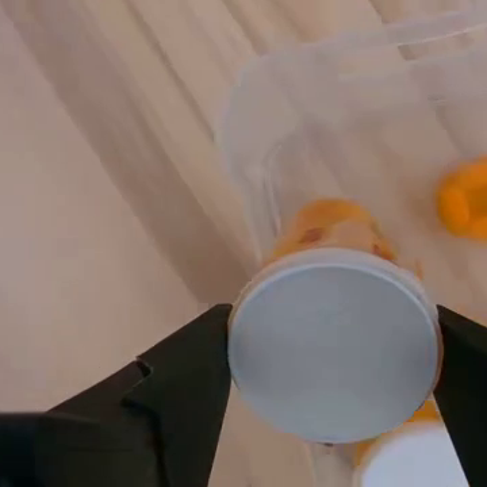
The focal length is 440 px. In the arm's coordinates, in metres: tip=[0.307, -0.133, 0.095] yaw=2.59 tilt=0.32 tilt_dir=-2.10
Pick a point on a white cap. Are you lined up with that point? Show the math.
White cap: at (336, 349)
Going straight down, the gripper lands at: (334, 320)
Offset right in the picture: about -0.001 m
Offset up in the picture: about -0.002 m
Picture right, in the arm's axes = (cos(yaw), sin(yaw)) = (cos(2.59), sin(2.59)) = (-0.852, 0.524)
Picture up, in the arm's axes = (-sin(yaw), cos(yaw)) = (-0.524, -0.852)
Move = offset right * picture right + offset up * picture up = -0.001 * (-0.852, 0.524) + (-0.002) * (-0.524, -0.852) = (0.002, 0.001) m
Target = tip + move = (0.307, -0.133) + (0.002, 0.001) = (0.309, -0.132) m
Length of the move = sqrt(0.002^2 + 0.001^2) = 0.002 m
Lined up (within 0.02 m)? 0.002 < 0.02, so yes
